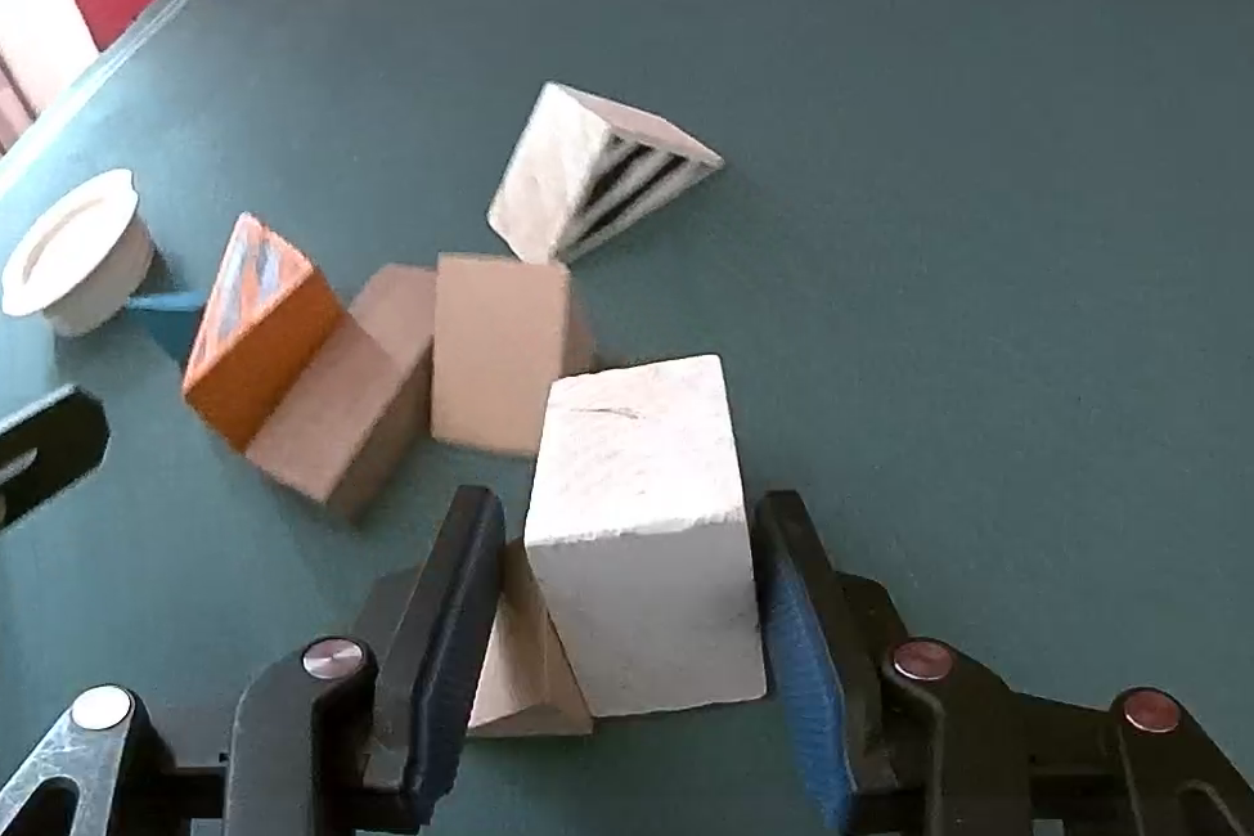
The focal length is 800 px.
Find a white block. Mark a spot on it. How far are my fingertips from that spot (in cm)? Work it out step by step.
Where the fingertips would meet: at (629, 518), depth ≈ 12.9 cm
White block: at (637, 522), depth ≈ 10.0 cm
Forward = object depth − fingertip depth = 10.0 − 12.9 = -2.9 cm
Right of the fingertips ≈ 0.1 cm
Down from the fingertips ≈ -0.8 cm
Straight-line distance = √(forward² + right² + down²) = √((-2.9)² + 0.1² + (-0.8)²) = 3.0 cm
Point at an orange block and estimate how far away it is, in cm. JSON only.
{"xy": [273, 308], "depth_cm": 15.9}
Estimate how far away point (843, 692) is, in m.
0.070
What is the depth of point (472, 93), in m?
0.253
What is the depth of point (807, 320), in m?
0.163
